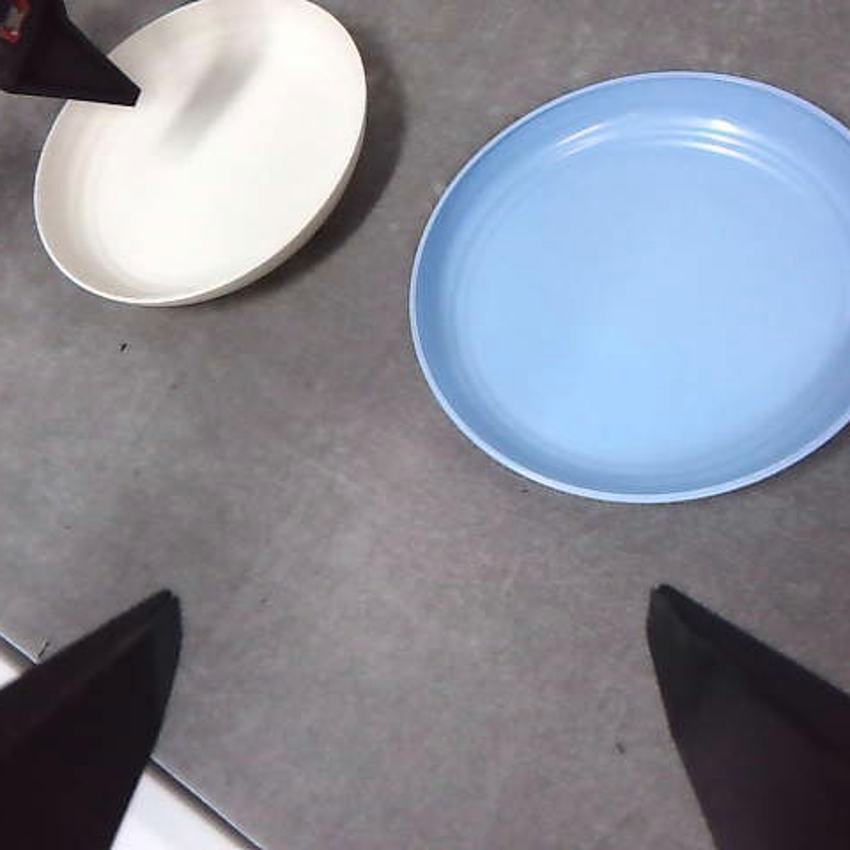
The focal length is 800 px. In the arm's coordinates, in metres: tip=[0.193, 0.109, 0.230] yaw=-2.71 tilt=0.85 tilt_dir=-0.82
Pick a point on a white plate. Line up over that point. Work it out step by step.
White plate: pixel (197, 149)
Going straight down, the gripper lands at: (594, 721)
Gap right in the image ≈ -0.193 m
Gap up in the image ≈ 0.305 m
Image right, in the arm's axes = (cos(yaw), sin(yaw)) = (cos(-2.71), sin(-2.71)) = (-0.908, -0.418)
Image up, in the arm's axes = (-sin(yaw), cos(yaw)) = (0.418, -0.908)
Move = gap right × image right + gap up × image up = -0.193 × (-0.908, -0.418) + 0.305 × (0.418, -0.908) = (0.303, -0.196) m
Goal = tip + move = (0.193, 0.109) + (0.303, -0.196) = (0.496, -0.087) m
Length of the move = √(0.303² + (-0.196)²) = 0.361 m
Lined up before moving (within 0.02 m)? 0.361 ≥ 0.02, so no
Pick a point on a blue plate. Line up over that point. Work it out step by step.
Blue plate: pixel (663, 282)
Going straight down, the gripper lands at: (594, 721)
Gap right in the image ≈ 0.046 m
Gap up in the image ≈ 0.178 m
Image right, in the arm's axes = (cos(yaw), sin(yaw)) = (cos(-2.71), sin(-2.71)) = (-0.908, -0.418)
Image up, in the arm's axes = (-sin(yaw), cos(yaw)) = (0.418, -0.908)
Move = gap right × image right + gap up × image up = 0.046 × (-0.908, -0.418) + 0.178 × (0.418, -0.908) = (0.033, -0.181) m
Goal = tip + move = (0.193, 0.109) + (0.033, -0.181) = (0.226, -0.072) m
Length of the move = √(0.033² + (-0.181)²) = 0.184 m
Lined up before moving (within 0.02 m)? 0.184 ≥ 0.02, so no
